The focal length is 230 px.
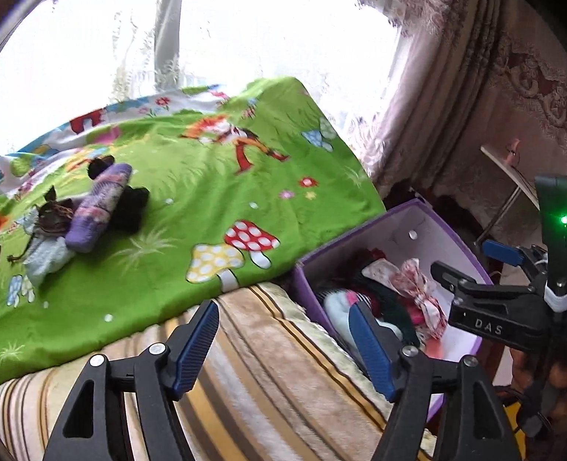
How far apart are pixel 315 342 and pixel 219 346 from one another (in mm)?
72

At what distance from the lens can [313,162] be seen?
1.278 feet

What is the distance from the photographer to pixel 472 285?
11.9 cm

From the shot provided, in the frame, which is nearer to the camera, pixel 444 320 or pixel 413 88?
pixel 444 320

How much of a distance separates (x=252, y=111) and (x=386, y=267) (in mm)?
424

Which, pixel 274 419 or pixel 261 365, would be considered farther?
pixel 261 365

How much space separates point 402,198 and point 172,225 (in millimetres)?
1697

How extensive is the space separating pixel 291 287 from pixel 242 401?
156 mm

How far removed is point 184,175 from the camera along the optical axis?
0.336 metres

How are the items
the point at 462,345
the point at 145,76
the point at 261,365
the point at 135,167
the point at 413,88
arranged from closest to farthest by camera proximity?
the point at 261,365
the point at 462,345
the point at 135,167
the point at 145,76
the point at 413,88

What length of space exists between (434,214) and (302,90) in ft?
1.214

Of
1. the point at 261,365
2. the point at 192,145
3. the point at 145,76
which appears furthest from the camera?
the point at 145,76

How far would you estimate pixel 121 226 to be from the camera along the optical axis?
0.237m

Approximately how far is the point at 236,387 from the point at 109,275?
19.8 cm

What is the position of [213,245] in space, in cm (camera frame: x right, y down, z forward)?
(-7.9, 1.7, 25.1)

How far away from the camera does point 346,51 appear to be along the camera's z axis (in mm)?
696

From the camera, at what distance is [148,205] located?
0.914ft

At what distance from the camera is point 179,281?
0.701 ft

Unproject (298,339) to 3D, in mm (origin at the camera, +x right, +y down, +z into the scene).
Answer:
(11, 80, 156)

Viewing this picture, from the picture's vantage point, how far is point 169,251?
0.238 m

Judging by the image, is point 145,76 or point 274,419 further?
point 145,76

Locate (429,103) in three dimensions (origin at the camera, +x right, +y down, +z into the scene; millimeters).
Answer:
(685, -611, 791)

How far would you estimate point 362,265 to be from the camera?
0.314 meters
